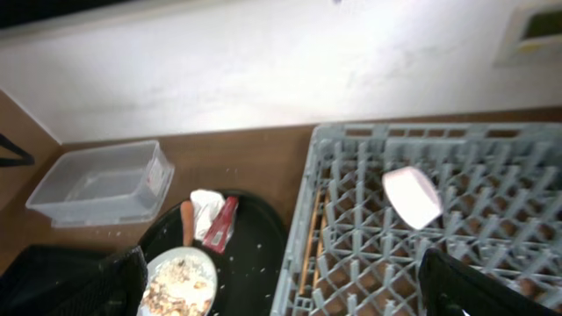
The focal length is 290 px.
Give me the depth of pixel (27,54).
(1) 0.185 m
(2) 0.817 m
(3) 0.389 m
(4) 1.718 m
(2) 0.817 m
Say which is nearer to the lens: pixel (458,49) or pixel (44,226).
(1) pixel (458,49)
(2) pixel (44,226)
(1) pixel (458,49)
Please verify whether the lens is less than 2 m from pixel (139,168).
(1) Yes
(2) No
(1) Yes
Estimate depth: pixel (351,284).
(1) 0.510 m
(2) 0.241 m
(1) 0.510 m
